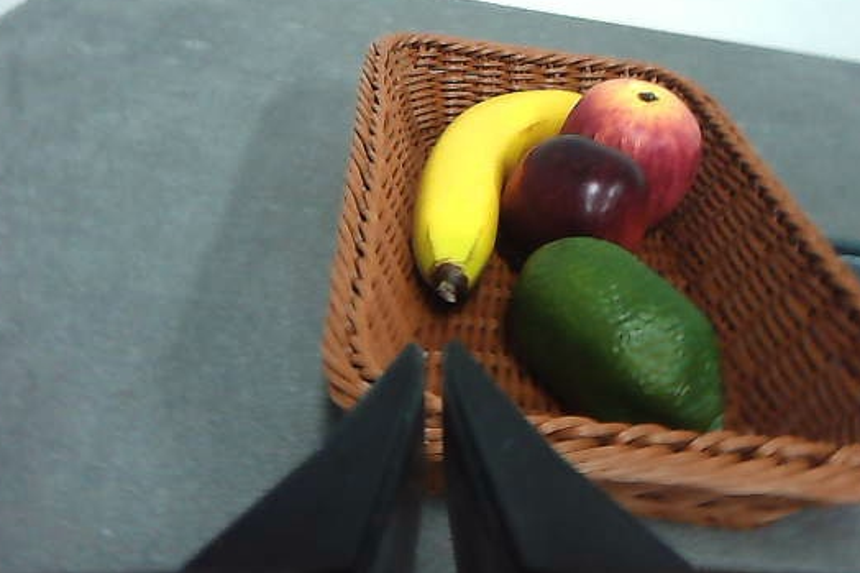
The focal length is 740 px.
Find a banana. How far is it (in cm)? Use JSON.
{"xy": [484, 140], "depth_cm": 35.8}
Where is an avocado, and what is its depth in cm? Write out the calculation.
Location: (606, 334)
Edges: (508, 318), (717, 342)
Span in the image = √((717 - 508)² + (342 - 318)²) = 210 px
Real span ≈ 7.2 cm
Distance = focal length · real span / span in the image = 740 · 7.2 / 210 = 25.4 cm
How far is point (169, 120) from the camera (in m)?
0.43
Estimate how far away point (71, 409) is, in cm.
25.0
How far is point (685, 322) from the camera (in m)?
0.25
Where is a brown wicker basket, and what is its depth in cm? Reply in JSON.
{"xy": [836, 416], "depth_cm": 25.3}
